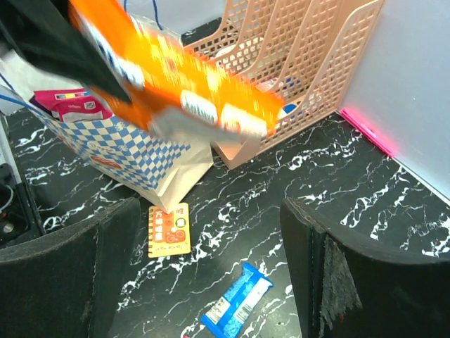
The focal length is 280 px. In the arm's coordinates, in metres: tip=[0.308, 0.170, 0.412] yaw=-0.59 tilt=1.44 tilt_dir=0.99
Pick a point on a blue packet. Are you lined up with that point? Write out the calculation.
Blue packet: at (226, 318)
Spot straight below the gripper: (229, 299)
Offset right in the picture ~ -0.006 m
Offset up in the picture ~ -0.028 m
Picture right, in the arm's axes = (cos(yaw), sin(yaw)) = (cos(-0.59), sin(-0.59)) = (0.831, -0.556)
Picture up, in the arm's axes = (-sin(yaw), cos(yaw)) = (0.556, 0.831)
Move = offset right * picture right + offset up * picture up = -0.006 * (0.831, -0.556) + (-0.028) * (0.556, 0.831) = (-0.021, -0.020) m
Goal = tip + move = (0.308, 0.170) + (-0.021, -0.020) = (0.287, 0.150) m
Length of the move = sqrt((-0.021)**2 + (-0.020)**2) = 0.029 m
Lined up (within 0.02 m)? 0.029 >= 0.02, so no
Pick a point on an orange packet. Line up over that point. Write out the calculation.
Orange packet: at (167, 81)
Spot straight below the gripper: (229, 299)
Offset right in the picture ~ -0.020 m
Offset up in the picture ~ 0.052 m
Picture right, in the arm's axes = (cos(yaw), sin(yaw)) = (cos(-0.59), sin(-0.59)) = (0.831, -0.556)
Picture up, in the arm's axes = (-sin(yaw), cos(yaw)) = (0.556, 0.831)
Move = offset right * picture right + offset up * picture up = -0.020 * (0.831, -0.556) + 0.052 * (0.556, 0.831) = (0.012, 0.054) m
Goal = tip + move = (0.308, 0.170) + (0.012, 0.054) = (0.320, 0.224) m
Length of the move = sqrt(0.012**2 + 0.054**2) = 0.055 m
Lined up already (within 0.02 m)? 0.055 >= 0.02, so no
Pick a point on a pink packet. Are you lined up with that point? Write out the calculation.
Pink packet: at (69, 105)
Spot straight below the gripper: (229, 299)
Offset right in the picture ~ -0.222 m
Offset up in the picture ~ 0.233 m
Picture right, in the arm's axes = (cos(yaw), sin(yaw)) = (cos(-0.59), sin(-0.59)) = (0.831, -0.556)
Picture up, in the arm's axes = (-sin(yaw), cos(yaw)) = (0.556, 0.831)
Move = offset right * picture right + offset up * picture up = -0.222 * (0.831, -0.556) + 0.233 * (0.556, 0.831) = (-0.055, 0.317) m
Goal = tip + move = (0.308, 0.170) + (-0.055, 0.317) = (0.253, 0.487) m
Length of the move = sqrt((-0.055)**2 + 0.317**2) = 0.322 m
Lined up (within 0.02 m)? 0.322 >= 0.02, so no
